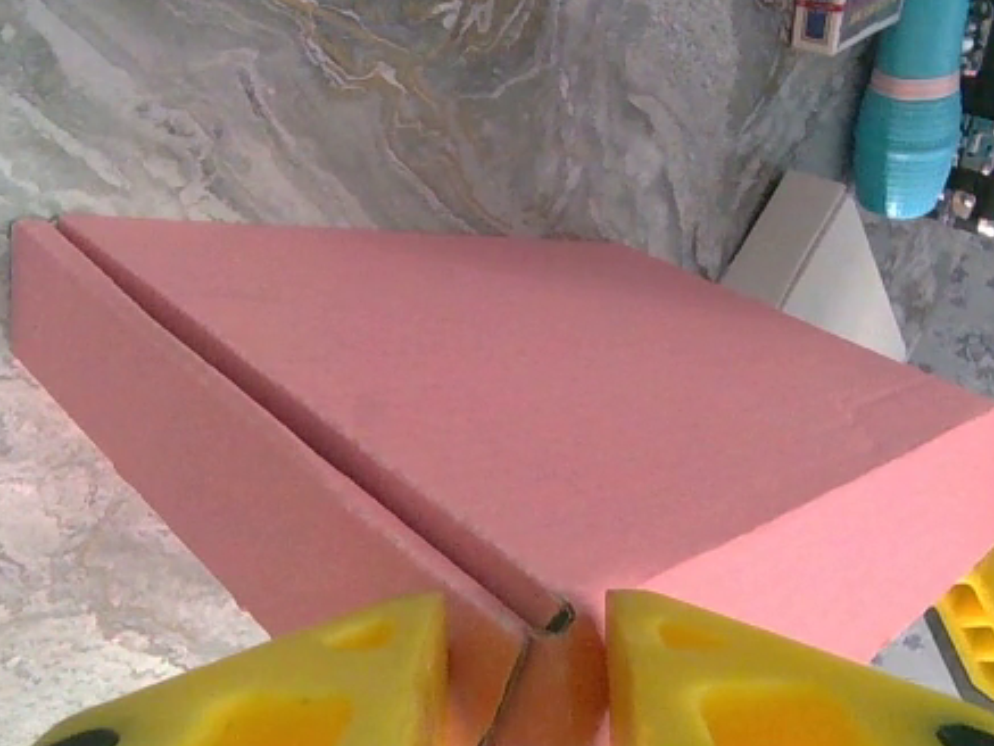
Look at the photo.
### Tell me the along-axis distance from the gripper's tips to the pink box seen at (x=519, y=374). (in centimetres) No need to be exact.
Looks like 7 centimetres.

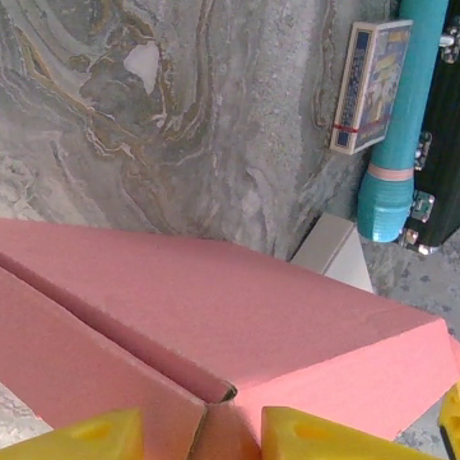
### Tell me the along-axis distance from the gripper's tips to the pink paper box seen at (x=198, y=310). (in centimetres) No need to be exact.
Looks like 5 centimetres.

